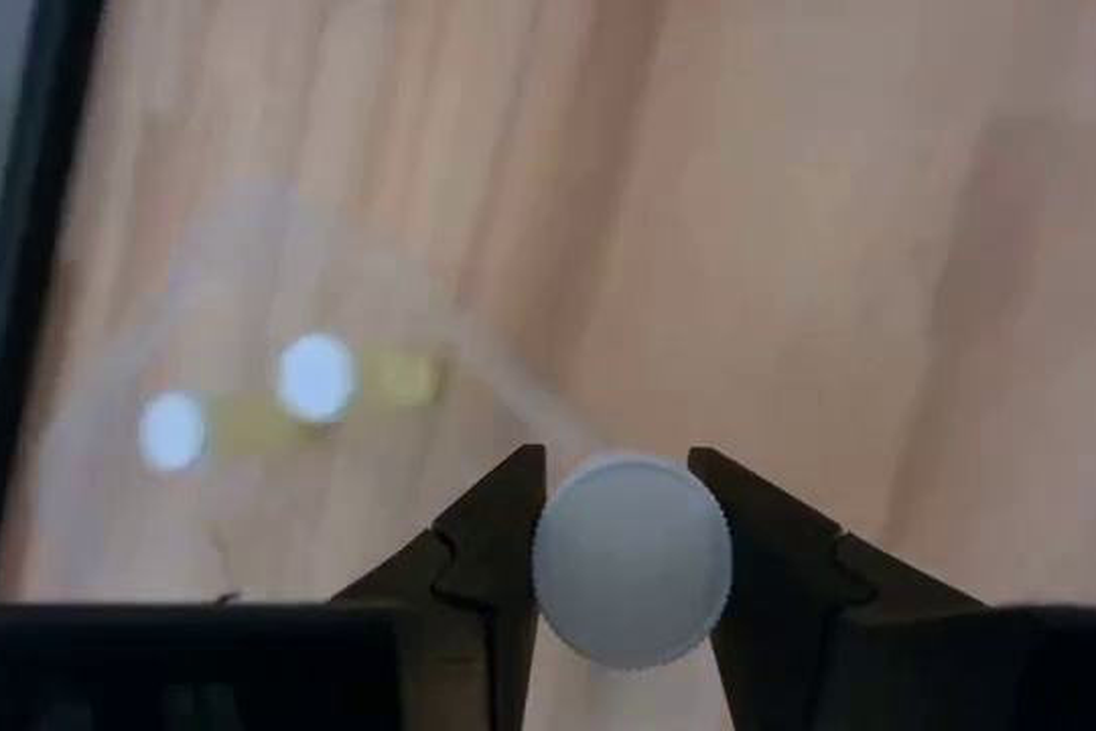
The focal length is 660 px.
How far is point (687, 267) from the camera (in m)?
0.224
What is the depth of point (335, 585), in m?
0.264
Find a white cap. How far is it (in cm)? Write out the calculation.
Position in the image: (632, 555)
Opposite edges: (632, 455), (632, 669)
Span in pixels = 669 − 455 = 214 px
Real span ≈ 2.4 cm
Depth = focal length × real span / span in pixels = 660 × 2.4 / 214 = 7.4 cm
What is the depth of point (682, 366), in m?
0.224
